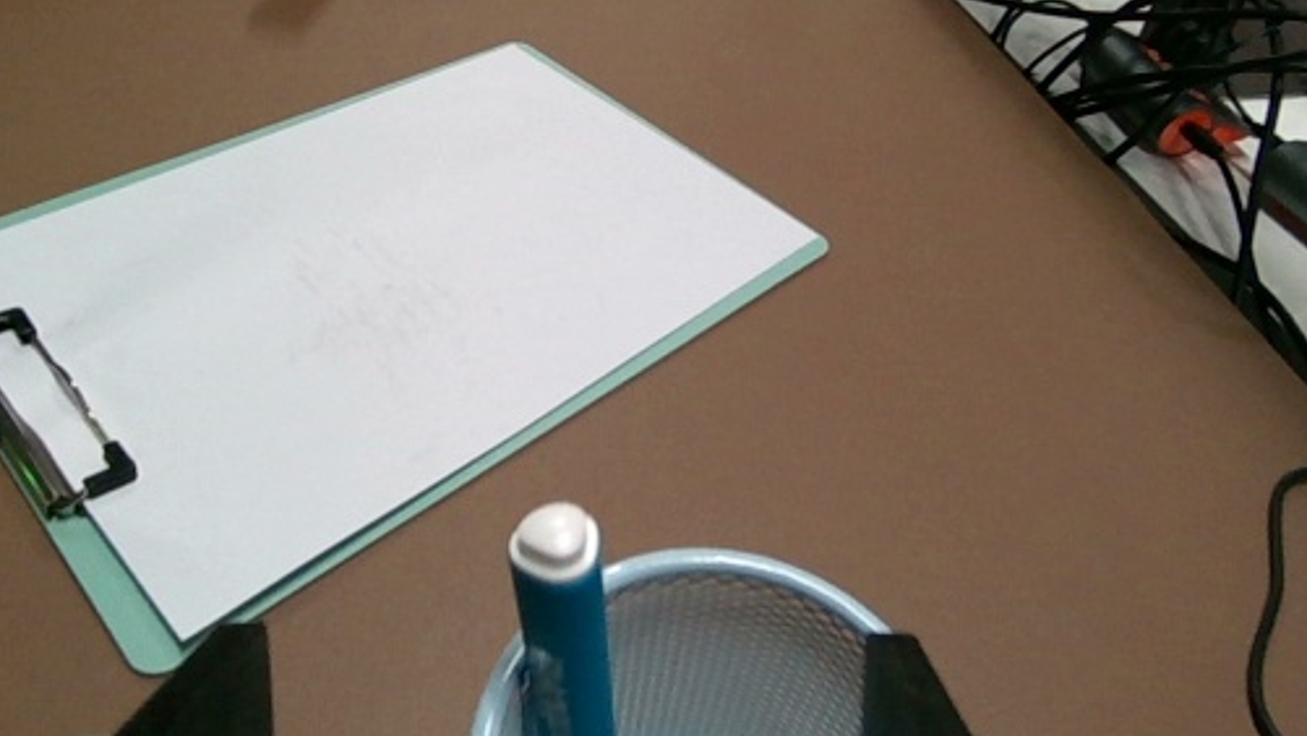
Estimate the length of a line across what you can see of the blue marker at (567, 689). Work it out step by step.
Physical size ≈ 1.5 cm
Endpoints: (531, 693), (614, 686)
Apparent size = sqrt((614 - 531)^2 + (693 - 686)^2) = 83 px
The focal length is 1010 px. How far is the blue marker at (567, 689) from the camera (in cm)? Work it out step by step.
Distance from the camera = focal length * physical size / apparent size = 1010 * 1.5 / 83 = 18.3 cm
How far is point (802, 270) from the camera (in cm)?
43.6
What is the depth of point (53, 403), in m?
0.334
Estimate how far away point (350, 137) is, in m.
0.471
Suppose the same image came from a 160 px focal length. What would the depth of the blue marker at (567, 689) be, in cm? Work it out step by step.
Distance from the camera = focal length * physical size / apparent size = 160 * 1.5 / 83 = 2.9 cm
